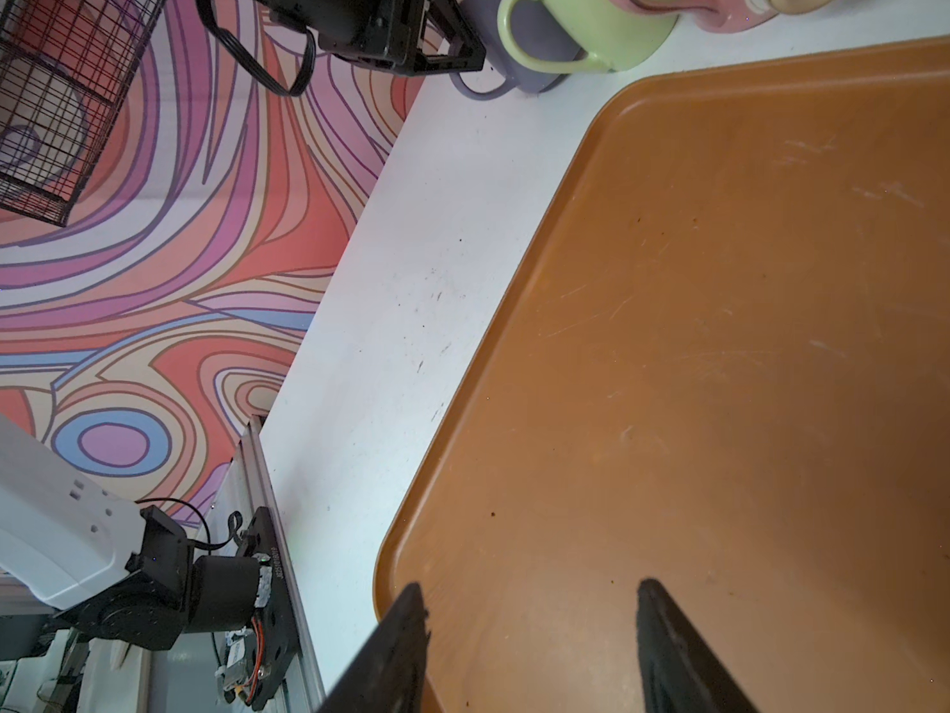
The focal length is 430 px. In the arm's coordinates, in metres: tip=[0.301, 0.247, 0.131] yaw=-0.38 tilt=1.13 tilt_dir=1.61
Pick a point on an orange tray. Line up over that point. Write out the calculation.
Orange tray: at (810, 393)
Going straight down, the gripper lands at: (707, 605)
Gap right in the image ≈ 0.056 m
Gap up in the image ≈ 0.068 m
Image right, in the arm's axes = (cos(yaw), sin(yaw)) = (cos(-0.38), sin(-0.38)) = (0.929, -0.371)
Image up, in the arm's axes = (-sin(yaw), cos(yaw)) = (0.371, 0.929)
Move = gap right × image right + gap up × image up = 0.056 × (0.929, -0.371) + 0.068 × (0.371, 0.929) = (0.077, 0.042) m
New position = tip + move = (0.301, 0.247) + (0.077, 0.042) = (0.378, 0.289) m
Distance to move = √(0.077² + 0.042²) = 0.088 m
Lined up to begin with (within 0.02 m)? 0.088 ≥ 0.02, so no
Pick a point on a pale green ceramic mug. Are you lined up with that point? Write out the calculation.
Pale green ceramic mug: at (618, 37)
Going straight down, the gripper lands at: (707, 605)
Gap right in the image ≈ 0.020 m (as if seen from straight overhead; perspective puts the point's pixel left of the landing spot)
Gap up in the image ≈ 0.313 m
Image right, in the arm's axes = (cos(yaw), sin(yaw)) = (cos(-0.38), sin(-0.38)) = (0.929, -0.371)
Image up, in the arm's axes = (-sin(yaw), cos(yaw)) = (0.371, 0.929)
Move = gap right × image right + gap up × image up = 0.020 × (0.929, -0.371) + 0.313 × (0.371, 0.929) = (0.135, 0.283) m
New position = tip + move = (0.301, 0.247) + (0.135, 0.283) = (0.436, 0.530) m
Distance to move = √(0.135² + 0.283²) = 0.314 m
Lined up (within 0.02 m)? 0.314 ≥ 0.02, so no
